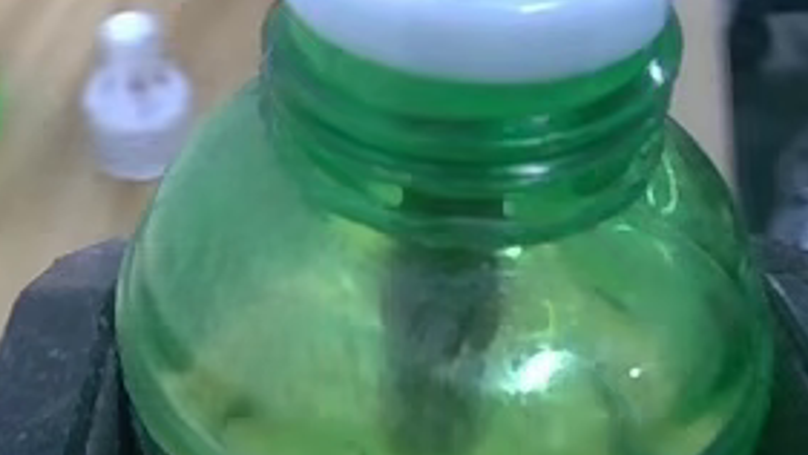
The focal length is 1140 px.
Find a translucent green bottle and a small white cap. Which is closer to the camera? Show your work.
Translucent green bottle: at (435, 416), depth ≈ 6.3 cm
Small white cap: at (136, 87), depth ≈ 27.4 cm
Compare the depths: 6.3 < 27.4
Answer: translucent green bottle
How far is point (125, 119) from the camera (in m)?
0.277
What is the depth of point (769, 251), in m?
0.079
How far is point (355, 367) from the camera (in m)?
0.064
